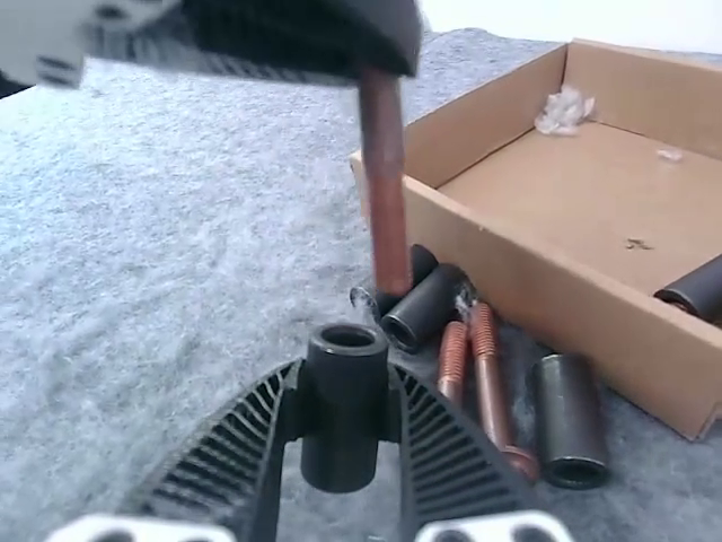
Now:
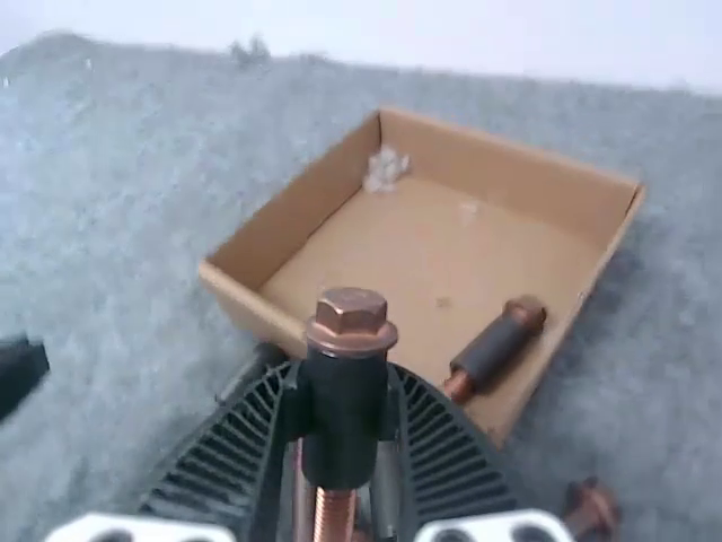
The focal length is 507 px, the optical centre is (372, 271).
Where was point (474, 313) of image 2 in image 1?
[678, 258]
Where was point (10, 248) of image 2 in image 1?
[158, 152]
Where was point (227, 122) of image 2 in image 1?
hidden
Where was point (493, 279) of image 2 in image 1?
[703, 228]
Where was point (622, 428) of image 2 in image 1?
out of view
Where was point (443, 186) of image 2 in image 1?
[634, 136]
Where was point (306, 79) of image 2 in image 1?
[470, 46]
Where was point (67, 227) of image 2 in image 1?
[215, 141]
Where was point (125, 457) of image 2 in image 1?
[240, 338]
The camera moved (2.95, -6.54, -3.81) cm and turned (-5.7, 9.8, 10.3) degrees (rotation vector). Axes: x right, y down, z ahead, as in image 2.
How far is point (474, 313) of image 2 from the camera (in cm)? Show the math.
In image 1: (678, 258)
Lens distortion: small
Without the rotation = (678, 258) rotated by (5.7, -9.8, -10.3) degrees = (562, 167)
Shift in y = 167 - 313 = -146 px
Pixels from centre = 167 - 271 = -104 px
Depth = (focal length × move down - pixels from centre × move ahead) / shift = (507 × (-6.54) - (-104) × (-3.81)) / (-146) = (-3315.78 - 396.24) / (-146) = -3712.02 / (-146) = 25.4 cm
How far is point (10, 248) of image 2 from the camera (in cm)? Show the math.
In image 1: (158, 152)
Lens distortion: small
Without the rotation = (158, 152) rotated by (5.7, -9.8, -10.3) degrees = (13, 137)
Shift in y = 137 - 248 = -111 px
Pixels from centre = 137 - 271 = -134 px
Depth = (focal length × move down - pixels from centre × move ahead) / shift = (507 × (-6.54) - (-134) × (-3.81)) / (-111) = (-3315.78 - 510.54) / (-111) = -3826.32 / (-111) = 34.5 cm
